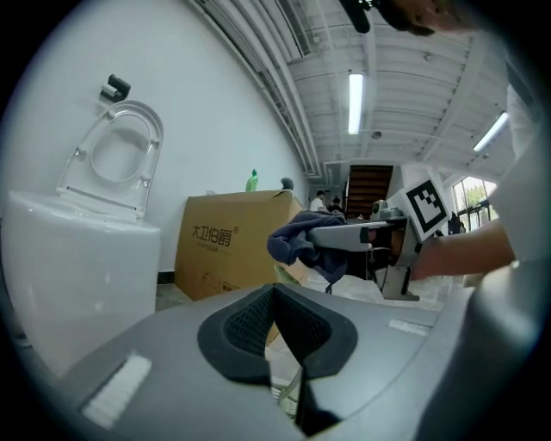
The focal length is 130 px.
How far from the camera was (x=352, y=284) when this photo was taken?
55.27 inches

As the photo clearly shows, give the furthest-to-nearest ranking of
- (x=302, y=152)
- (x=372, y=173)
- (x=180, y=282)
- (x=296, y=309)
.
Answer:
(x=372, y=173) > (x=302, y=152) > (x=180, y=282) > (x=296, y=309)

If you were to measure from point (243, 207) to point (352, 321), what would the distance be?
1.884 feet

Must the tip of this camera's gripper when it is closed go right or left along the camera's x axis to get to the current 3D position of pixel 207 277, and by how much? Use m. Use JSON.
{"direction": "left", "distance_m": 0.365}

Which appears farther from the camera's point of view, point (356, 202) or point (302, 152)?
point (356, 202)

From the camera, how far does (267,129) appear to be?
5.855ft

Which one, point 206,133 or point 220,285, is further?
point 206,133

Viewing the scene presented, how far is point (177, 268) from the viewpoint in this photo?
757 millimetres

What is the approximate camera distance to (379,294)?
101.7cm

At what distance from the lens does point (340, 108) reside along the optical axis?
164.1cm

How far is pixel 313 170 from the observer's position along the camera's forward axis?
3.598 m

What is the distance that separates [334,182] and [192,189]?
443.3 centimetres

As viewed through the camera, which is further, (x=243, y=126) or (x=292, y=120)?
(x=292, y=120)

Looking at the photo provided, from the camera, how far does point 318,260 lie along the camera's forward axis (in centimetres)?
15.7

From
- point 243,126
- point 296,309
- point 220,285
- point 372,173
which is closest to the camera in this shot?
point 296,309

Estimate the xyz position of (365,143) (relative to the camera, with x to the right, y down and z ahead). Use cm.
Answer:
(198.6, -168.2, 229.1)

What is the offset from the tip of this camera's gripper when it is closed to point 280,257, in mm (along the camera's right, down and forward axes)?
(-2, -9, 41)

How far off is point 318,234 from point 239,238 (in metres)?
0.454

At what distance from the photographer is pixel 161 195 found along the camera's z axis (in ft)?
2.267

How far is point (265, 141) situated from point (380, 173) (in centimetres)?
341.8

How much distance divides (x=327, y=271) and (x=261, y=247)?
376 mm

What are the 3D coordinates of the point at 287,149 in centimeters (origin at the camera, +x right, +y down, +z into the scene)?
(24.1, -145.6, 250.2)

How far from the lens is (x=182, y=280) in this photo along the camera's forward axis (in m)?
0.712

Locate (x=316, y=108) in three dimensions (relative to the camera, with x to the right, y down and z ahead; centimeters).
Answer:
(76.7, -209.3, 193.8)

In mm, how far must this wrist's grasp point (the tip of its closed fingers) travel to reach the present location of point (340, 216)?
121

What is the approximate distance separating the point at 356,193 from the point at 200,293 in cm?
457.0

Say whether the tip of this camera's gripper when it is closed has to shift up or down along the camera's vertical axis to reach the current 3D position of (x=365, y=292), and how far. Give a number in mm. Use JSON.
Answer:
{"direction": "down", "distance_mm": 719}
